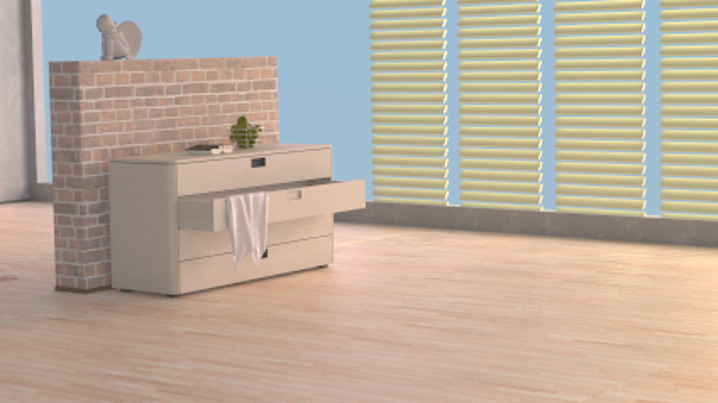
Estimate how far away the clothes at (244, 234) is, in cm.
668.2
